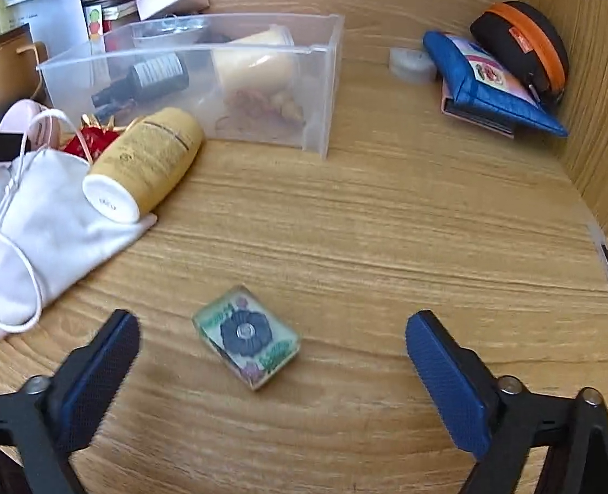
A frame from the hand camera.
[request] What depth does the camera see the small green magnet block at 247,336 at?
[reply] Its depth is about 4.6 inches.
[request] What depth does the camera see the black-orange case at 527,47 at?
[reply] Its depth is about 8.6 inches.
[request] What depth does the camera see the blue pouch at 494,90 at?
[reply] Its depth is about 9.2 inches.
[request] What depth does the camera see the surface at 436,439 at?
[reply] Its depth is about 4.1 inches.
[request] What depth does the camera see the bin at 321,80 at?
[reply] Its depth is about 7.3 inches.
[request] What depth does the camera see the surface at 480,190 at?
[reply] Its depth is about 8.4 inches.
